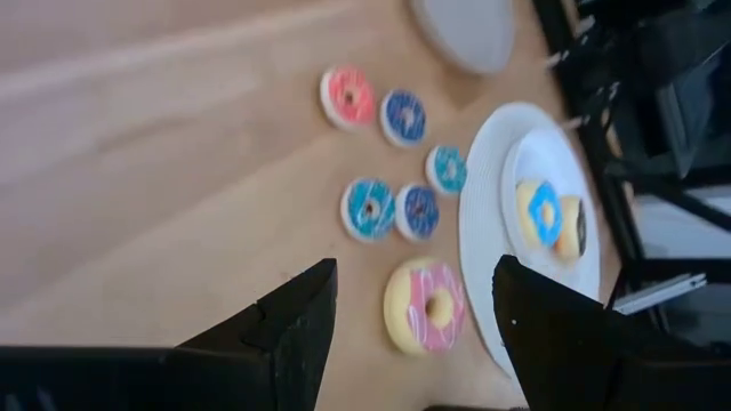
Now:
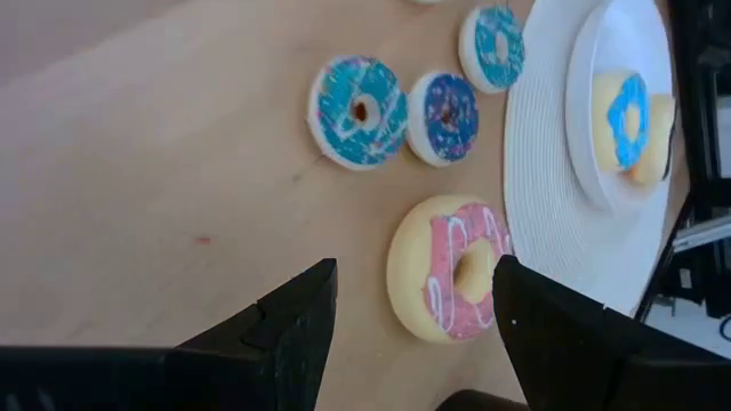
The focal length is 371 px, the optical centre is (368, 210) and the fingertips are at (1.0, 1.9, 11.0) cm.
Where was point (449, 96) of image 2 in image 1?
[420, 198]
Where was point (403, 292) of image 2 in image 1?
[393, 316]
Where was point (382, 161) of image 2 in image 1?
[381, 236]
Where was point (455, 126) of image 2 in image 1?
[424, 216]
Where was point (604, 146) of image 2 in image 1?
[529, 229]
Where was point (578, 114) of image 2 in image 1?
[509, 208]
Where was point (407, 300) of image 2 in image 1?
[396, 321]
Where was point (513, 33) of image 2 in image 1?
[458, 162]
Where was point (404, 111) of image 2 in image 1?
[394, 207]
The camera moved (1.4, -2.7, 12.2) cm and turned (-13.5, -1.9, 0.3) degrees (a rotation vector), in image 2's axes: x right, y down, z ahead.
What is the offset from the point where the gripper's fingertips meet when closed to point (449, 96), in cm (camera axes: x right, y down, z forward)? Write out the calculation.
Match in image 1: (420, 198)
Lens distortion: small, but the point shifts too little to triangulate reliably
Estimated depth: about 19.3 cm
Right of the camera = (x - centre x) * depth / focal length = (449 - 368) * 19.3 / 371 = 4.2 cm
Down from the camera = (y - centre y) * depth / focal length = (96 - 210) * 19.3 / 371 = -5.9 cm
Offset = (right, down, depth) - fingertips = (4.2, -5.9, 19.3) - (1.0, 1.9, 11.0) = (3.2, -7.8, 8.3) cm
Between the fingers? no
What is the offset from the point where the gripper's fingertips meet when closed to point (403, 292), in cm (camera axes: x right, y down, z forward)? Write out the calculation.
Match in image 1: (393, 316)
Lens distortion: small
With the camera's turn undone = (393, 316) rotated by (13.5, 1.9, -0.3) degrees = (405, 226)
Disparity in y = 226 - 292 = -66 px
Pixels from centre = 226 - 210 = 16 px
Depth = (focal length * move down - pixels from centre * move ahead) / disparity = (371 * (-2.7) - 16 * 12.2) / (-66) = (-1001.7 - 195.2) / (-66) = -1196.9 / (-66) = 18.1 cm
Right of the camera = (x - centre x) * depth / focal length = (403 - 368) * 18.1 / 371 = 1.7 cm
Down from the camera = (y - centre y) * depth / focal length = (292 - 210) * 18.1 / 371 = 4.0 cm
Offset = (right, down, depth) - fingertips = (1.7, 4.0, 18.1) - (1.0, 1.9, 11.0) = (0.7, 2.1, 7.1) cm
Between the fingers? no
